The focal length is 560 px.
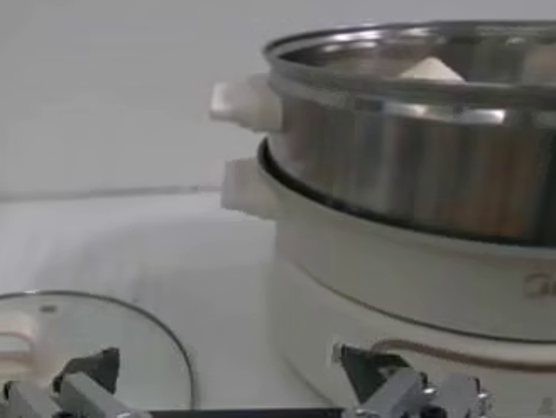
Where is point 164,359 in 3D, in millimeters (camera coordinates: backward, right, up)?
(-428, -89, -118)

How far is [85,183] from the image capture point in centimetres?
74.0

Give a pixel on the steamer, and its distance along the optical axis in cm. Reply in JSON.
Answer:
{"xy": [485, 234], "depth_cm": 28.3}

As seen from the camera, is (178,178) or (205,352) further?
(178,178)

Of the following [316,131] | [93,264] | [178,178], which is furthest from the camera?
[178,178]

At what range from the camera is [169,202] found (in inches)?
28.76

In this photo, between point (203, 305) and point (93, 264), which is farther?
point (93, 264)

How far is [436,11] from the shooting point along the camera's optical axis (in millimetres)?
711

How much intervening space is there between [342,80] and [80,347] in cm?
29.7

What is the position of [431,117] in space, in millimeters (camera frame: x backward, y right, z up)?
(-274, 70, 42)

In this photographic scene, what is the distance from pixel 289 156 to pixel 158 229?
1.127ft

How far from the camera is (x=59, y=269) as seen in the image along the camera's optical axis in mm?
564

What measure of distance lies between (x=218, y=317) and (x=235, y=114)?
208 millimetres

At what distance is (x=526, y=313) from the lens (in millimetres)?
298

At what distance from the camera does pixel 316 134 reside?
0.32 metres

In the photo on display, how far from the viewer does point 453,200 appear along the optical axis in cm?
28.2

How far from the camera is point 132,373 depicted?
0.41m

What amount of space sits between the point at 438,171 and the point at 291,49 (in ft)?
0.64
